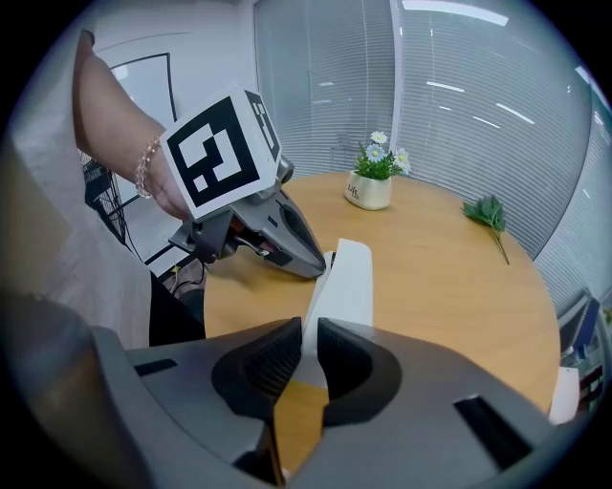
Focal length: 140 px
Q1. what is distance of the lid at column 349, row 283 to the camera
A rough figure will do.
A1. 7 inches

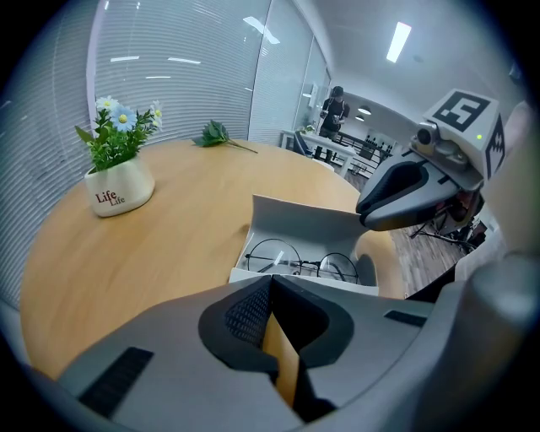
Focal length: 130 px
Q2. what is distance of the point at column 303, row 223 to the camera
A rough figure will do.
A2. 6 inches

